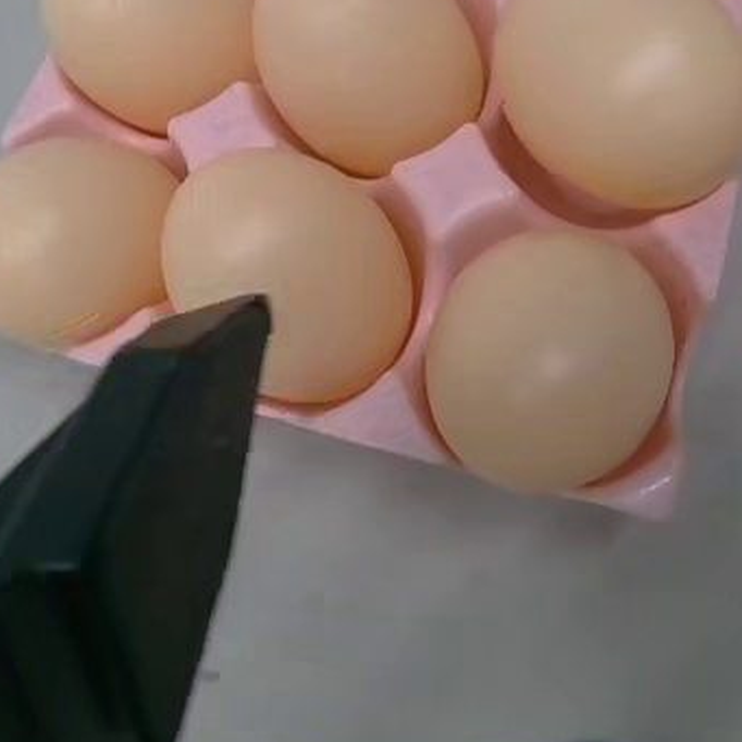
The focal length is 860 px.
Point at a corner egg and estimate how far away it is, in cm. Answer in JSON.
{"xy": [549, 360], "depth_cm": 11.4}
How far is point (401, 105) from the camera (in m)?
0.139
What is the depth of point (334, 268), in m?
0.126
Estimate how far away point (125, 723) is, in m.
0.068
